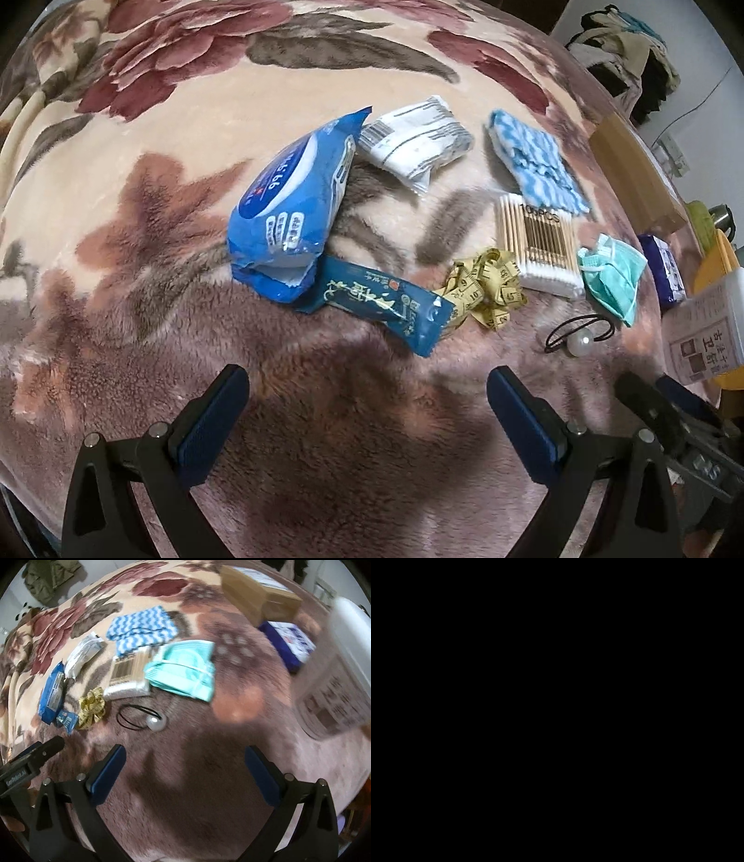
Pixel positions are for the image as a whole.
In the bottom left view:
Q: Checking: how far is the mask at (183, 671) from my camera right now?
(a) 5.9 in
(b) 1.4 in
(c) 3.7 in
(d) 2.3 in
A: a
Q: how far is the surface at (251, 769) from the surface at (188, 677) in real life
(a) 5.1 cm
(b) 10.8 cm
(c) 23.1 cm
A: b
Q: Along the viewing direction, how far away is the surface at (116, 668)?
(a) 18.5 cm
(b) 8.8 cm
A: a
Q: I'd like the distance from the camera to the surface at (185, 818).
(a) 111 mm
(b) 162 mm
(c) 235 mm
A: a
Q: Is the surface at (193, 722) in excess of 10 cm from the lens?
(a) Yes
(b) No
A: a
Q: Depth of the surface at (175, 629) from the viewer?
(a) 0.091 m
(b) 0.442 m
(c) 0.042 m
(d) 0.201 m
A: d
